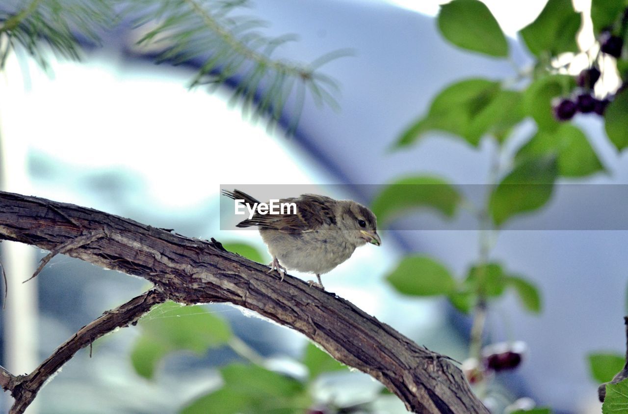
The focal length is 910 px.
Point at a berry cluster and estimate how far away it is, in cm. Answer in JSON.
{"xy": [589, 83], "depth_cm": 71.3}
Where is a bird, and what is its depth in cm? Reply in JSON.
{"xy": [311, 232], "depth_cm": 71.0}
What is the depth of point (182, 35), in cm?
62.5
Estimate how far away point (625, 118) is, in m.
0.657
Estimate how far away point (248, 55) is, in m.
0.642
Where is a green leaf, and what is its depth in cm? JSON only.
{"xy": [455, 111], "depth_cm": 80.1}
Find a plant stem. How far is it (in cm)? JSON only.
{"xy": [482, 266], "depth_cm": 81.7}
